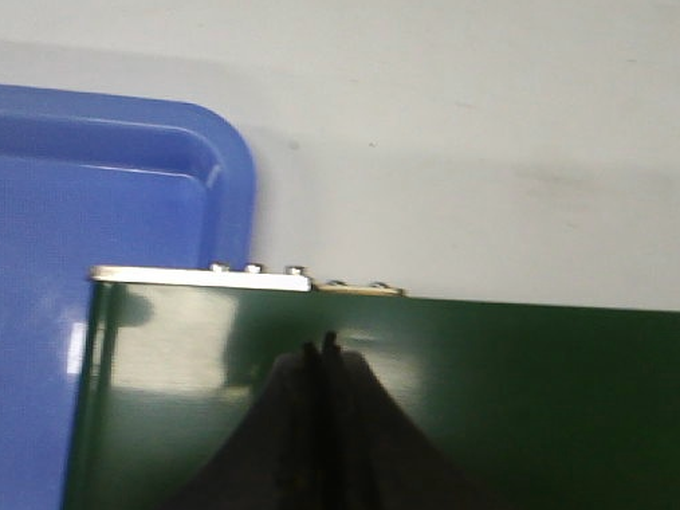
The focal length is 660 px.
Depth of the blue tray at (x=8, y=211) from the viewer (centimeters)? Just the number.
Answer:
28.2
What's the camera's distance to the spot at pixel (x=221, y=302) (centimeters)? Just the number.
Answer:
21.9
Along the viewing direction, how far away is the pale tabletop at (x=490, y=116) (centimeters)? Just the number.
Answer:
29.9
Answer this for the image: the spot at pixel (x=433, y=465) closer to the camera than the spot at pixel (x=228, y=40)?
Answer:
yes
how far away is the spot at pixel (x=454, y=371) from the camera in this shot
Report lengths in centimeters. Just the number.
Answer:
22.2
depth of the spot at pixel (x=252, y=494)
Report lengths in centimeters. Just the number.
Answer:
6.8
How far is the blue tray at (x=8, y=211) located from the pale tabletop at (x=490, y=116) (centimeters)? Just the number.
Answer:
21.5
